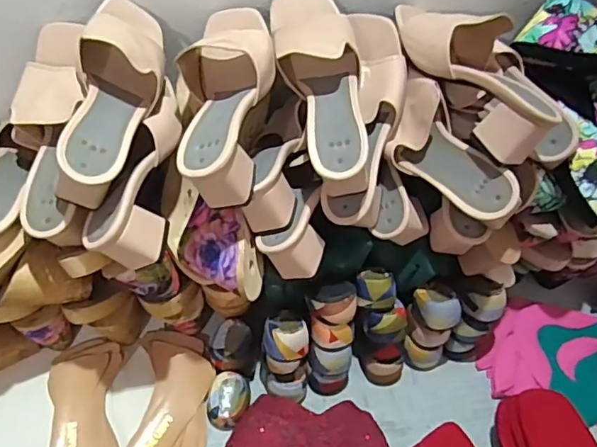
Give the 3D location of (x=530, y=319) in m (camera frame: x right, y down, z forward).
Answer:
(0.317, 0.132, 0.752)

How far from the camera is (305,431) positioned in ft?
1.977

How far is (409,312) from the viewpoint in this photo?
694mm

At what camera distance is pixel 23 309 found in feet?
1.914

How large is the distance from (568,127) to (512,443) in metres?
0.347

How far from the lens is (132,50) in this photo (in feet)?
1.690

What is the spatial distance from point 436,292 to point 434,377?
12.5cm

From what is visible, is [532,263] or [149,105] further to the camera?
[532,263]

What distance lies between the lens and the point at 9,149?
588 mm

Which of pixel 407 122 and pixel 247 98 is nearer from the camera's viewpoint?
pixel 247 98

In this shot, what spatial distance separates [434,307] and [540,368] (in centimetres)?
18.4

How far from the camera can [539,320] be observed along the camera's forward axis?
752mm

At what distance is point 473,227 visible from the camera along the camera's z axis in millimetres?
604

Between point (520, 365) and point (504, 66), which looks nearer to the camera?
point (504, 66)

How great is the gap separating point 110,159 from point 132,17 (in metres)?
0.191

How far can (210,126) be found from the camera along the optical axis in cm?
50.8

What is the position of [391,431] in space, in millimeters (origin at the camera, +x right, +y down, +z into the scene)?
(114, 256, 665)

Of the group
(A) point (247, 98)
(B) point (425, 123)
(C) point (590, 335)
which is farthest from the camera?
(C) point (590, 335)

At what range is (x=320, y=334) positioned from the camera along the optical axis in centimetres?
63.6

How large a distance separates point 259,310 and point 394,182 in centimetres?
22.5

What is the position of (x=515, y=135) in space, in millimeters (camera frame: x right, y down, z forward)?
(203, -82, 522)

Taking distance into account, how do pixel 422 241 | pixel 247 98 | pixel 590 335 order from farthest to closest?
pixel 590 335 > pixel 422 241 > pixel 247 98

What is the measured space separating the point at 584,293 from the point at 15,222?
0.745m
